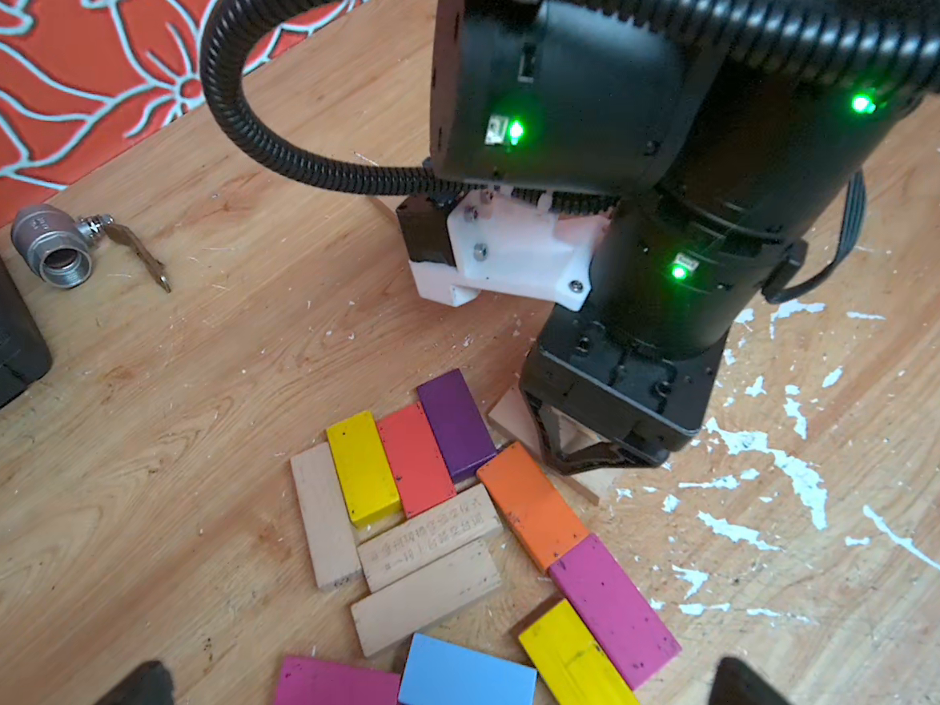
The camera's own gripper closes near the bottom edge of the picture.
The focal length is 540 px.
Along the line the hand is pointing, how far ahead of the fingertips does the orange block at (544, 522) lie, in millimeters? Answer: The gripper's remaining advance to be level with the orange block at (544, 522) is 155 millimeters.
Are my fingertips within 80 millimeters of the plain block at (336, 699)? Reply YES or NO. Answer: NO.
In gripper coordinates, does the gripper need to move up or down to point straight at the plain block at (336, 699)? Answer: In the gripper's own frame, the vertical direction toward the plain block at (336, 699) is down.
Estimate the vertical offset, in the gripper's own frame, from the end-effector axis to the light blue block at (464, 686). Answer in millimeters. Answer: The up/down offset of the light blue block at (464, 686) from the tool axis, in the end effector's frame, is 141 millimeters down.
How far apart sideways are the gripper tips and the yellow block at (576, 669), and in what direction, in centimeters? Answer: Relative to the jaws, the side-to-side position of the yellow block at (576, 669) is 6.2 centimeters right.
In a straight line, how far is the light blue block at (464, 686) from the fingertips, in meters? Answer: Measured at the fingertips, my distance to the light blue block at (464, 686) is 0.174 meters.
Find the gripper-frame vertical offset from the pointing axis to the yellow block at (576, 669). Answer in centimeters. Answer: In gripper coordinates, the vertical correction needed to align with the yellow block at (576, 669) is 13.1 centimeters down.
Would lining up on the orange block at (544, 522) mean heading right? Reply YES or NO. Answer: YES.
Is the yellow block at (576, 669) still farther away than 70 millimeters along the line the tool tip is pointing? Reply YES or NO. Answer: YES.
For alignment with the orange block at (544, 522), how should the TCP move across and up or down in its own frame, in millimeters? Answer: Aligning the claw with the orange block at (544, 522) in the tool frame takes 55 millimeters right and 98 millimeters down.
